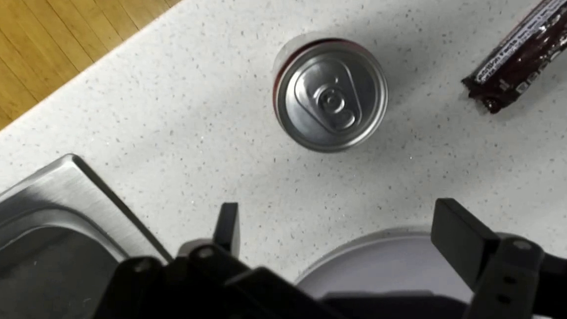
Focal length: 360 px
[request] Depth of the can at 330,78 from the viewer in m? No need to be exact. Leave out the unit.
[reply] 0.17
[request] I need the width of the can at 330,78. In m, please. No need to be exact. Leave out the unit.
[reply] 0.06
